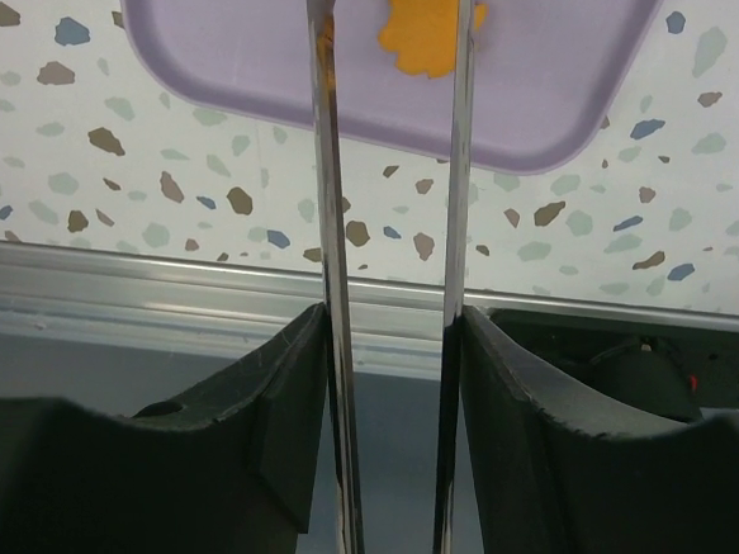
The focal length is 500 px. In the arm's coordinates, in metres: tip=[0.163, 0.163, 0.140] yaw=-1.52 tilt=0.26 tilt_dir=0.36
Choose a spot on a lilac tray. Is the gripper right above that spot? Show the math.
Lilac tray: at (214, 14)
Spot straight below the gripper: (415, 144)
Gap right in the image ≈ -0.092 m
Gap up in the image ≈ 0.059 m
Image right, in the arm's axes = (cos(yaw), sin(yaw)) = (cos(-1.52), sin(-1.52)) = (0.051, -0.999)
Image up, in the arm's axes = (-sin(yaw), cos(yaw)) = (0.999, 0.051)
Move = gap right * image right + gap up * image up = -0.092 * (0.051, -0.999) + 0.059 * (0.999, 0.051) = (0.054, 0.095) m
Goal = tip + move = (0.163, 0.163) + (0.054, 0.095) = (0.217, 0.258) m
Length of the move = sqrt(0.054^2 + 0.095^2) = 0.109 m
Lined up (within 0.02 m)? 0.109 >= 0.02, so no
